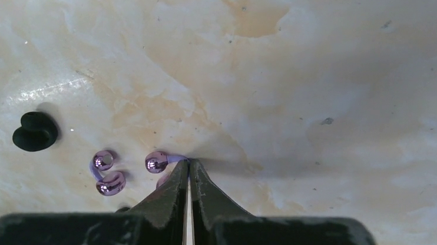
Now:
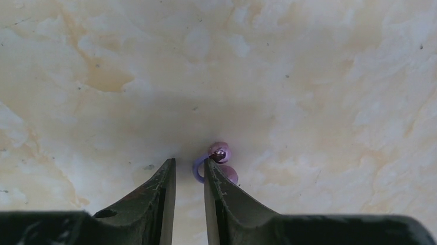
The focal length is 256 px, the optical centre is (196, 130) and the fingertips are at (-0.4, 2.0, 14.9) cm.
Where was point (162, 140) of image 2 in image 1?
[340, 82]
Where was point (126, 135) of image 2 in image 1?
[291, 84]
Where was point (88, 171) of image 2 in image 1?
[255, 133]
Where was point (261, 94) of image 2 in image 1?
out of view
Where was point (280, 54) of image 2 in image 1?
out of view
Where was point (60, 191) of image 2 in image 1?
[233, 158]
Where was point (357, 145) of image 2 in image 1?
out of view
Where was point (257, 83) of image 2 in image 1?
out of view
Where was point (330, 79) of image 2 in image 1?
out of view
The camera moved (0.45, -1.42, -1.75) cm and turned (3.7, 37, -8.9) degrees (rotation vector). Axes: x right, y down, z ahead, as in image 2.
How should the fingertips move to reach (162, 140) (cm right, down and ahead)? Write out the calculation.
In image 1: (340, 82)
Lens distortion: small
With the camera's turn undone = (340, 82) rotated by (-3.7, -37, 8.9) degrees = (165, 112)
Shift in y = 112 - 140 = -28 px
Pixels from centre = 112 - 130 = -18 px
Depth = (focal length × move down - pixels from centre × move ahead) / shift = (256 × (-1.42) - (-18) × (-1.75)) / (-28) = (-363.52 - 31.5) / (-28) = -395.02 / (-28) = 14.1 cm
Right of the camera = (x - centre x) × depth / focal length = (162 - 196) × 14.1 / 256 = -1.9 cm
Down from the camera = (y - centre y) × depth / focal length = (140 - 130) × 14.1 / 256 = 0.6 cm
Offset = (right, down, depth) - fingertips = (-1.9, 0.6, 14.1) - (-0.4, 2.0, 14.9) = (-1.5, -1.4, -0.8) cm
Between the fingers? maybe
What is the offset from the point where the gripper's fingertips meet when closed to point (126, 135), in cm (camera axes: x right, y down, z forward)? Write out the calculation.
In image 1: (291, 84)
Lens distortion: small
With the camera's turn undone = (291, 84) rotated by (-3.7, -37, 8.9) degrees = (125, 104)
Shift in y = 104 - 135 = -31 px
Pixels from centre = 104 - 130 = -26 px
Depth = (focal length × move down - pixels from centre × move ahead) / shift = (256 × (-1.42) - (-26) × (-1.75)) / (-31) = (-363.52 - 45.5) / (-31) = -409.02 / (-31) = 13.2 cm
Right of the camera = (x - centre x) × depth / focal length = (126 - 196) × 13.2 / 256 = -3.6 cm
Down from the camera = (y - centre y) × depth / focal length = (135 - 130) × 13.2 / 256 = 0.3 cm
Offset = (right, down, depth) - fingertips = (-3.6, 0.3, 13.2) - (-0.4, 2.0, 14.9) = (-3.2, -1.7, -1.7) cm
Between the fingers? no
